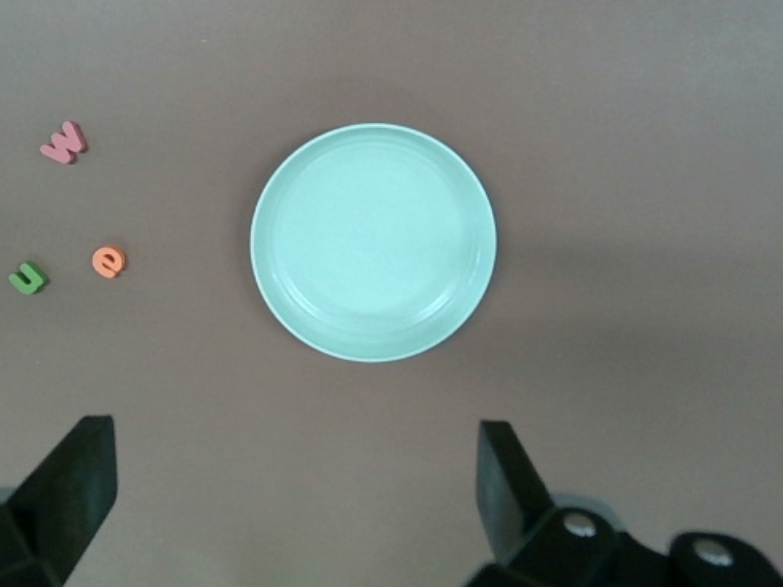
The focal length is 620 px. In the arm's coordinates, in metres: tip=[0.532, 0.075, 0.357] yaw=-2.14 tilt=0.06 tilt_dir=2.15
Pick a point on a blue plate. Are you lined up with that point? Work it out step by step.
Blue plate: at (373, 234)
Going straight down, the gripper lands at: (335, 209)
Offset right in the image ≈ 0.031 m
Offset up in the image ≈ -0.022 m
Image right, in the arm's axes = (cos(yaw), sin(yaw)) = (cos(-2.14), sin(-2.14)) = (-0.539, -0.842)
Image up, in the arm's axes = (-sin(yaw), cos(yaw)) = (0.842, -0.539)
Move = offset right × image right + offset up × image up = 0.031 × (-0.539, -0.842) + (-0.022) × (0.842, -0.539) = (-0.035, -0.014) m
Goal = tip + move = (0.532, 0.075) + (-0.035, -0.014) = (0.497, 0.061) m
Distance to move = √((-0.035)² + (-0.014)²) = 0.038 m
Lined up (within 0.02 m)? 0.038 ≥ 0.02, so no
